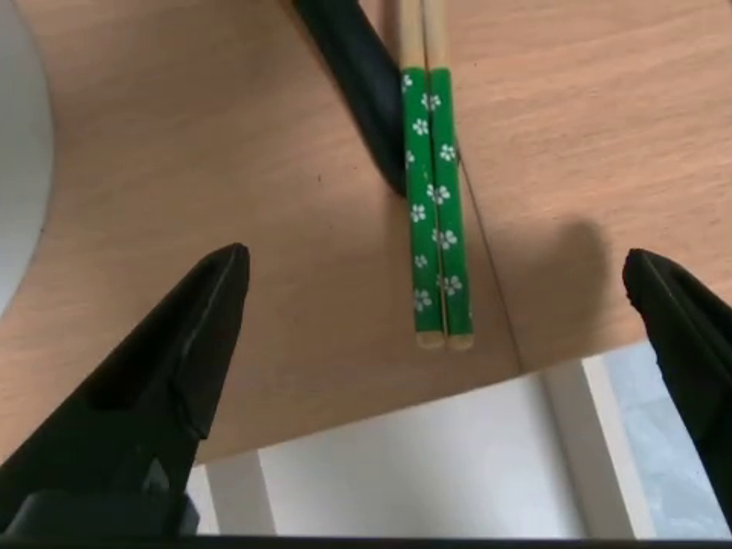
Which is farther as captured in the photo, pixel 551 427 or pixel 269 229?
pixel 551 427

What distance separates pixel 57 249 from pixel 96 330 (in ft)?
0.09

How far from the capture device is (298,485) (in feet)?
1.75

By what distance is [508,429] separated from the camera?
53.0cm

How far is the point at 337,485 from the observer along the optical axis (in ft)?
1.75

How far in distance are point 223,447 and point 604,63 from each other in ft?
0.57

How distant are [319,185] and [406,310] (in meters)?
0.05

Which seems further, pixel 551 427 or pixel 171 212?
pixel 551 427

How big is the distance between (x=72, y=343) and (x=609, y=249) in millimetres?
167

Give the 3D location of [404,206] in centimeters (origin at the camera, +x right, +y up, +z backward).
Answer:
(1.2, 2.1, -15.7)

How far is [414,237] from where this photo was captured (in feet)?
0.48

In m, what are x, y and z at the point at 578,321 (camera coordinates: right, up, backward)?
(0.066, -0.014, -0.148)

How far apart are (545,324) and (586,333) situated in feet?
0.04

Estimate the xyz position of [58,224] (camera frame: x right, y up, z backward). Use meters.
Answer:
(-0.095, 0.015, -0.161)

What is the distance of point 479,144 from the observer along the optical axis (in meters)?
0.16

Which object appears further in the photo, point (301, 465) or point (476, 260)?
point (301, 465)

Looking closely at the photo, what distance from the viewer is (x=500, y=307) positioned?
0.15 meters

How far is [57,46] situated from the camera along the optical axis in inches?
6.58

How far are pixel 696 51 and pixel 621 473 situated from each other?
35.8cm

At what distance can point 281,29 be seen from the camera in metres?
0.17

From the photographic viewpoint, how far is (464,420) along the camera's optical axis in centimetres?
53.5
